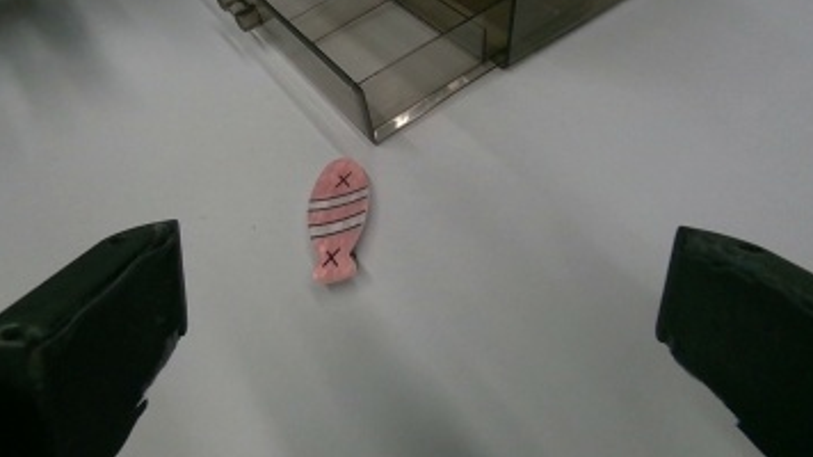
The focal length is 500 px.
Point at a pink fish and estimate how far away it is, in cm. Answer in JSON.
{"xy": [341, 190], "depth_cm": 19.0}
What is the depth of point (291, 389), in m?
0.153
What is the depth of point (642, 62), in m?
0.214
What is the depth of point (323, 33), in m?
0.257
